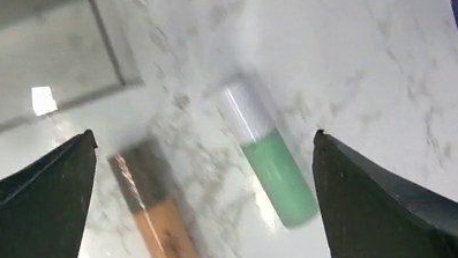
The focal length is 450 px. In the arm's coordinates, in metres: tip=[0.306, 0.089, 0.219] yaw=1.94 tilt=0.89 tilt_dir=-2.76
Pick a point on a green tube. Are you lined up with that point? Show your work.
Green tube: pixel (270, 156)
Going straight down, the gripper lands at: (211, 115)
Error right in the image ≈ 0.045 m
Error up in the image ≈ -0.029 m
Image right, in the arm's axes = (cos(yaw), sin(yaw)) = (cos(1.94), sin(1.94)) = (-0.361, 0.933)
Image up, in the arm's axes = (-sin(yaw), cos(yaw)) = (-0.933, -0.361)
Move = error right * image right + error up * image up = 0.045 * (-0.361, 0.933) + (-0.029) * (-0.933, -0.361) = (0.011, 0.052) m
New position = tip + move = (0.306, 0.089) + (0.011, 0.052) = (0.317, 0.141) m
Length of the move = sqrt(0.011^2 + 0.052^2) = 0.053 m
Lined up (within 0.02 m)? 0.053 >= 0.02, so no
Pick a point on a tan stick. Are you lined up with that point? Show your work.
Tan stick: pixel (158, 220)
Going straight down, the gripper lands at: (211, 115)
Error right in the image ≈ -0.037 m
Error up in the image ≈ -0.075 m
Image right, in the arm's axes = (cos(yaw), sin(yaw)) = (cos(1.94), sin(1.94)) = (-0.361, 0.933)
Image up, in the arm's axes = (-sin(yaw), cos(yaw)) = (-0.933, -0.361)
Move = error right * image right + error up * image up = -0.037 * (-0.361, 0.933) + (-0.075) * (-0.933, -0.361) = (0.083, -0.007) m
New position = tip + move = (0.306, 0.089) + (0.083, -0.007) = (0.389, 0.082) m
Length of the move = sqrt(0.083^2 + (-0.007)^2) = 0.083 m
Lined up (within 0.02 m)? 0.083 >= 0.02, so no
